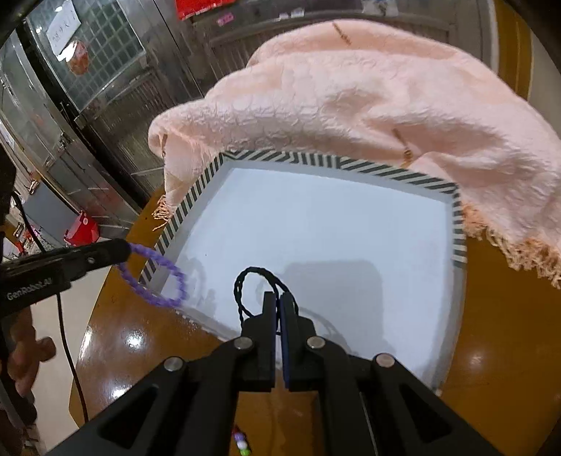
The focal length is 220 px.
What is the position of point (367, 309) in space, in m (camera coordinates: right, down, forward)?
(0.081, 0.074, 0.184)

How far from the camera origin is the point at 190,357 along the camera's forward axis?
0.650 feet

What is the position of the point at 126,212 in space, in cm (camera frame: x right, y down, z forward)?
(-110.2, -13.2, 133.0)

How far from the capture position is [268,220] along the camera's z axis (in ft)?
0.882

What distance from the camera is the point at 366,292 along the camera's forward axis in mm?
193

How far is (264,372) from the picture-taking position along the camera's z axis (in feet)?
0.216

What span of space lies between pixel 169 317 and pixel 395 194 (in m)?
0.313

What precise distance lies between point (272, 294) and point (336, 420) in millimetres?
79

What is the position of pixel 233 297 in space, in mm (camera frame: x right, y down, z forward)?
(-50, 73, 225)

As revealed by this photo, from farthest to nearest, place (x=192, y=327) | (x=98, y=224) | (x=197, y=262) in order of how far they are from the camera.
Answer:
(x=98, y=224), (x=197, y=262), (x=192, y=327)

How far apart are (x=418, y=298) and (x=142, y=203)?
149.9cm

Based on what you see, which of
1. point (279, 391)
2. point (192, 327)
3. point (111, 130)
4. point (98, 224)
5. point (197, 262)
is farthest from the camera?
point (98, 224)

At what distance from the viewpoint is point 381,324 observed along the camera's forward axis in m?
0.173

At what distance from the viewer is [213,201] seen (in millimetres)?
315

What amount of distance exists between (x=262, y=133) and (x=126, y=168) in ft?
3.749

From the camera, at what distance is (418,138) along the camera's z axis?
228 millimetres

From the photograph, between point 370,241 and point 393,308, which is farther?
point 370,241

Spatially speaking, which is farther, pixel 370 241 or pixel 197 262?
pixel 197 262

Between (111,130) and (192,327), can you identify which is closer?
(192,327)

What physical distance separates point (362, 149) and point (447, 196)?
0.122m

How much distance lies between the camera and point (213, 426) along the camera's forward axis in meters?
0.038

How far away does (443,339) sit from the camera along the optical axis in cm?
13.4

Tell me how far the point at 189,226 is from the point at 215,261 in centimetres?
7.6
